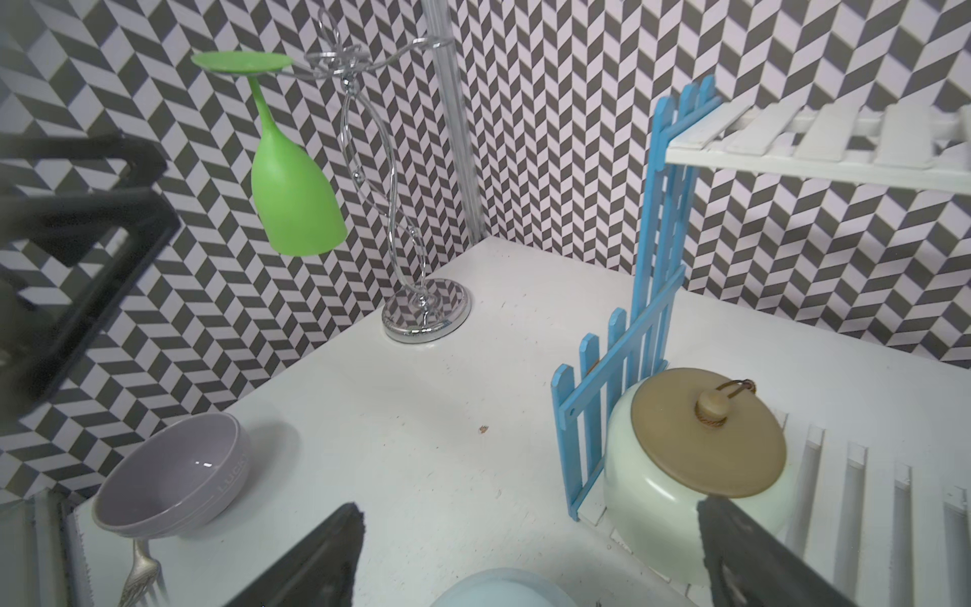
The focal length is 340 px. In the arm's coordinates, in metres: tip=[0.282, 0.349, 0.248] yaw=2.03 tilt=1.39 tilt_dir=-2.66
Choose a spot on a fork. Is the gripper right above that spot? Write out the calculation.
Fork: at (138, 573)
Where the gripper would land: below the picture
Gap right in the picture ≈ -0.375 m
Gap up in the picture ≈ 0.070 m
Picture right, in the arm's axes = (cos(yaw), sin(yaw)) = (cos(2.03), sin(2.03)) = (-0.443, 0.896)
Picture up, in the arm's axes = (-sin(yaw), cos(yaw)) = (-0.896, -0.443)
Move = gap right × picture right + gap up × picture up = -0.375 × (-0.443, 0.896) + 0.070 × (-0.896, -0.443) = (0.103, -0.367) m
Goal = tip + move = (0.282, 0.349) + (0.103, -0.367) = (0.385, -0.018) m
Length of the move = √(0.103² + (-0.367)²) = 0.381 m
Lined up (within 0.02 m)? 0.381 ≥ 0.02, so no
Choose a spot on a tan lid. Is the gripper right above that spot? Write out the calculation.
Tan lid: at (698, 452)
Where the gripper would land: below the picture
Gap right in the picture ≈ 0.110 m
Gap up in the picture ≈ 0.089 m
Picture right, in the arm's axes = (cos(yaw), sin(yaw)) = (cos(2.03), sin(2.03)) = (-0.443, 0.896)
Picture up, in the arm's axes = (-sin(yaw), cos(yaw)) = (-0.896, -0.443)
Move = gap right × picture right + gap up × picture up = 0.110 × (-0.443, 0.896) + 0.089 × (-0.896, -0.443) = (-0.128, 0.059) m
Goal = tip + move = (0.282, 0.349) + (-0.128, 0.059) = (0.154, 0.408) m
Length of the move = √((-0.128)² + 0.059²) = 0.141 m
Lined up (within 0.02 m)? 0.141 ≥ 0.02, so no
